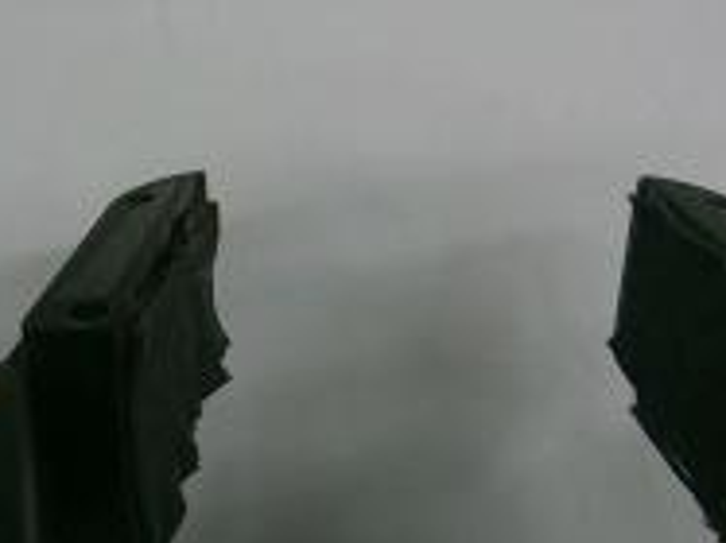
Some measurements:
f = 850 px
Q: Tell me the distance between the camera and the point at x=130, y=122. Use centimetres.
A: around 14.4 cm
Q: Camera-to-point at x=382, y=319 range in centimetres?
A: around 13.3 cm
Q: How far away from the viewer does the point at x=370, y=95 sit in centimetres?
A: around 15.2 cm
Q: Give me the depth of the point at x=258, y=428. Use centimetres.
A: around 12.4 cm
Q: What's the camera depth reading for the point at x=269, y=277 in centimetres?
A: around 13.4 cm
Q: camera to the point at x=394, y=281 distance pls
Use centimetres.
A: around 13.7 cm
